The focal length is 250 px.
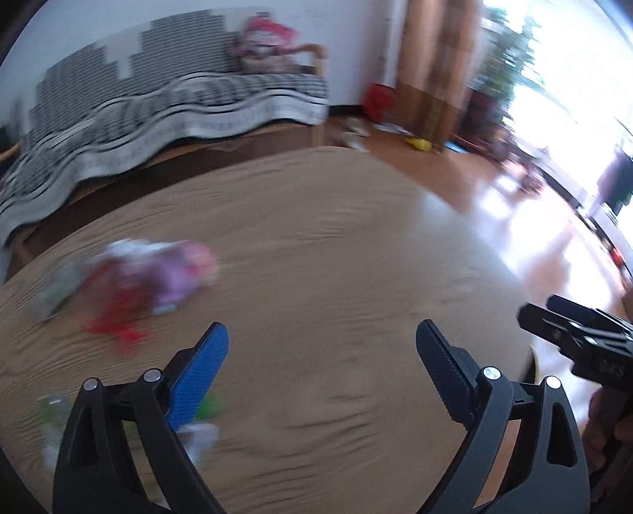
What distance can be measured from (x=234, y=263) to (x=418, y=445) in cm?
26.4

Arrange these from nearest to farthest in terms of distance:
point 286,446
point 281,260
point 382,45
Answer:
point 286,446
point 281,260
point 382,45

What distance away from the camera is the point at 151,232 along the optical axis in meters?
0.288

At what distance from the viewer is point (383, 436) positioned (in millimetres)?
164

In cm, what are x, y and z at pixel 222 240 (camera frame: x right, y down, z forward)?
(-11.5, -2.1, 29.0)

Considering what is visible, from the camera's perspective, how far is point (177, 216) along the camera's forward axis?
12.22 inches

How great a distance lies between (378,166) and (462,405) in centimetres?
44.7

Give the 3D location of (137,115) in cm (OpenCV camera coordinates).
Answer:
(-63.5, -50.0, 60.0)

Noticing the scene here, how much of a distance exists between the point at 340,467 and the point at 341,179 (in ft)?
1.285

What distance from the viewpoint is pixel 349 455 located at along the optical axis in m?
0.153

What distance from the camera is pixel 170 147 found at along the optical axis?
0.714m

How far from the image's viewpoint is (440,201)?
1.284 feet

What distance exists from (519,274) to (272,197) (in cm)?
119.0

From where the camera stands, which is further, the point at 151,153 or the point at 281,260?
the point at 151,153

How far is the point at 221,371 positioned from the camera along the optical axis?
191 millimetres

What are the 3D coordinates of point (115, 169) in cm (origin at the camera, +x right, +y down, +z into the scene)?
(-71.0, -30.7, 62.1)

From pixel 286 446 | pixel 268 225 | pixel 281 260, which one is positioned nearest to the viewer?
pixel 286 446

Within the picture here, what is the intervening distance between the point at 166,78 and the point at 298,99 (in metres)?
0.727

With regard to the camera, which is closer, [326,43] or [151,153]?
[151,153]

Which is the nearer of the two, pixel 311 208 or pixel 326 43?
pixel 311 208

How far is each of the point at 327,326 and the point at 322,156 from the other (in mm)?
335

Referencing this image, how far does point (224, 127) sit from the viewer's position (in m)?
0.789

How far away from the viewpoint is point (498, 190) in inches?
55.92
